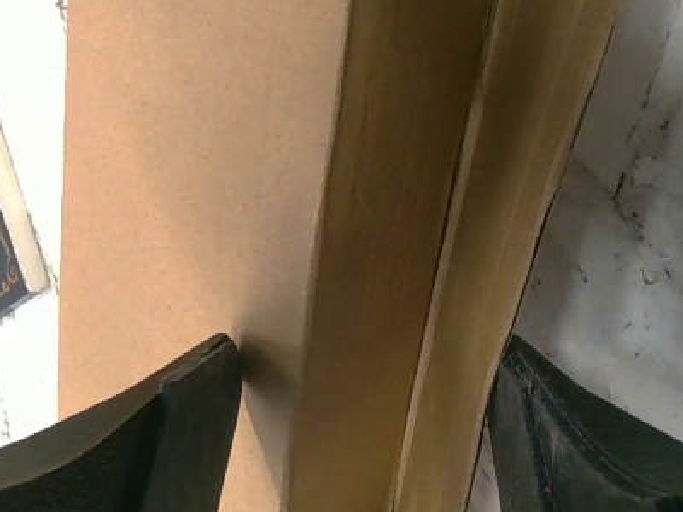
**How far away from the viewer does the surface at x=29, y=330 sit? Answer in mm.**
327 millimeters.

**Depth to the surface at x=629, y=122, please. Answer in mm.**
137 millimeters.

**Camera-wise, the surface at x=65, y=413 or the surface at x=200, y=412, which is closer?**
The surface at x=200, y=412.

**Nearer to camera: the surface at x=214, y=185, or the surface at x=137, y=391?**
The surface at x=137, y=391.

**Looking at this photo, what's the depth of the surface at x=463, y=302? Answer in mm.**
148 millimeters.

